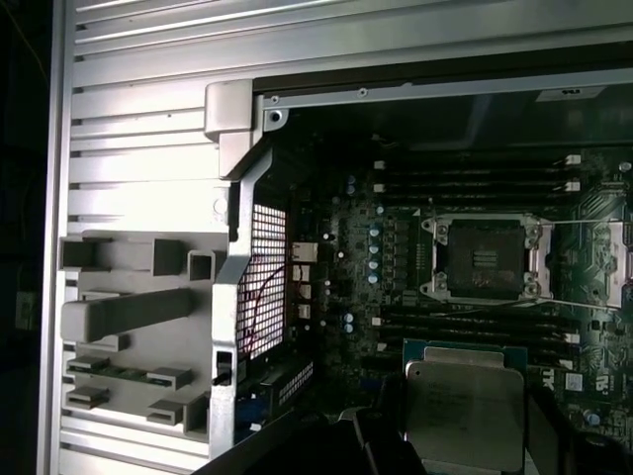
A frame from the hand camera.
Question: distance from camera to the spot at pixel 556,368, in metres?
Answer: Maybe 0.281 metres.

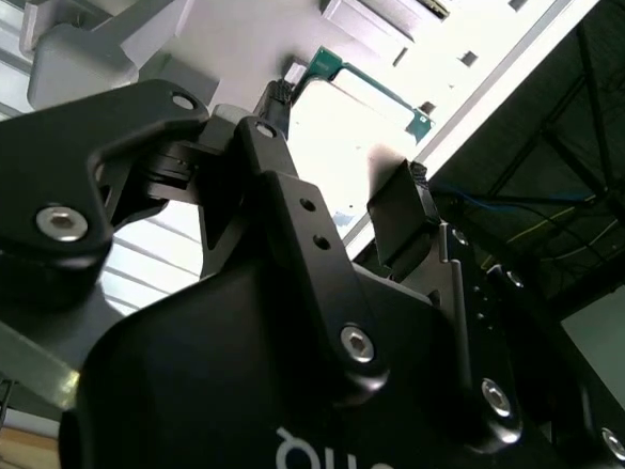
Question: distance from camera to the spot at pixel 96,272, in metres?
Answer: Maybe 0.064 metres.

